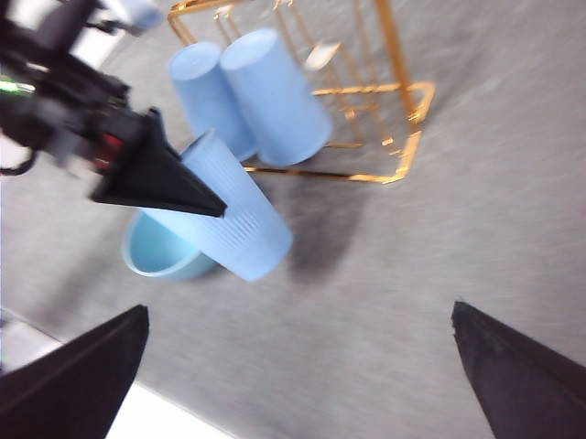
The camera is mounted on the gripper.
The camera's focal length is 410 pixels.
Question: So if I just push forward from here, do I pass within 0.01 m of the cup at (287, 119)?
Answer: No

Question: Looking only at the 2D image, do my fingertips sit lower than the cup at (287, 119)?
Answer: Yes

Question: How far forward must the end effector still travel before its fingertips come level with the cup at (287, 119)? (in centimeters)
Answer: 28 cm

